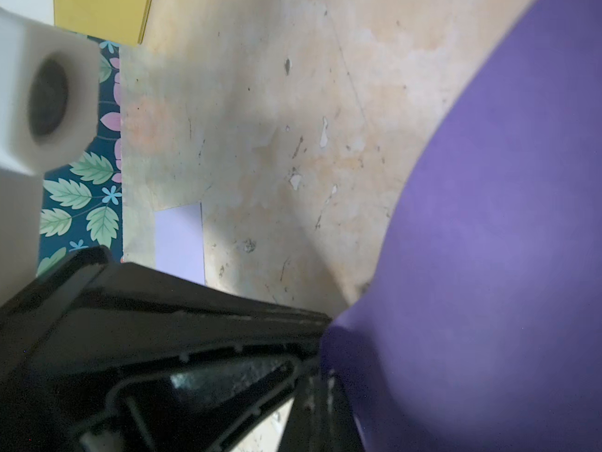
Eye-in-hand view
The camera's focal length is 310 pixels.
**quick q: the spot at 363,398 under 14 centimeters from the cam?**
yes

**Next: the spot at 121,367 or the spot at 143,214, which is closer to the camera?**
Pretty sure it's the spot at 121,367.

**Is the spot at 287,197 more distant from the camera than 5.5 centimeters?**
yes

